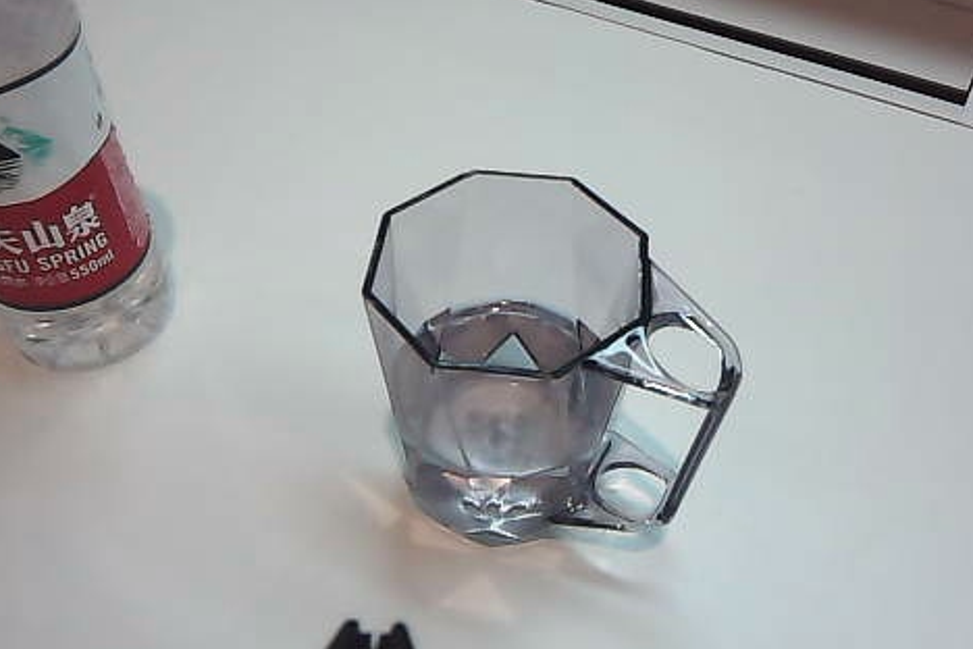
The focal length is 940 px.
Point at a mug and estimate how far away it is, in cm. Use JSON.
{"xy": [518, 298], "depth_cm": 31.1}
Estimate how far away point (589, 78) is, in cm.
49.0
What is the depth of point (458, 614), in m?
0.296
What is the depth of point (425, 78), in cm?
48.9
